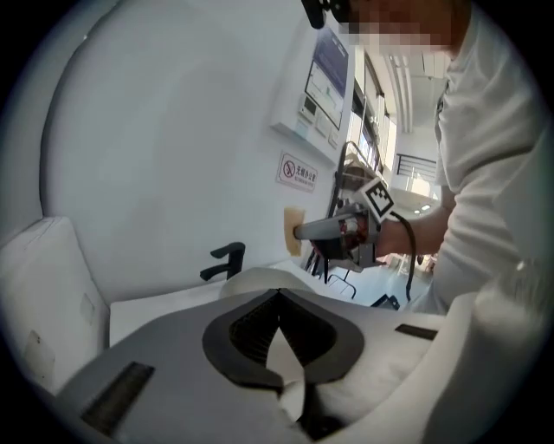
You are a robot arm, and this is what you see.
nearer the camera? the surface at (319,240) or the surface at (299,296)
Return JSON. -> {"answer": "surface at (299,296)"}
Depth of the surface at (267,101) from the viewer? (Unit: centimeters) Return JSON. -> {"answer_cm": 32.8}
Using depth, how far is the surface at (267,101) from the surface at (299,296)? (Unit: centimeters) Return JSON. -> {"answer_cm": 50.4}
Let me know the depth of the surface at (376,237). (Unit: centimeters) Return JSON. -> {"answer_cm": 19.3}
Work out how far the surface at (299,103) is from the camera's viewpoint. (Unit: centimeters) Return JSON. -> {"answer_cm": 35.9}
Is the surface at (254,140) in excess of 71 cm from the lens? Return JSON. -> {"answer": false}
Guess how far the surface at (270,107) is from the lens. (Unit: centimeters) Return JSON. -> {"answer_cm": 34.5}
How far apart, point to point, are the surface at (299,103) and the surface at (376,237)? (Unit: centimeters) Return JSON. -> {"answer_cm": 48.1}
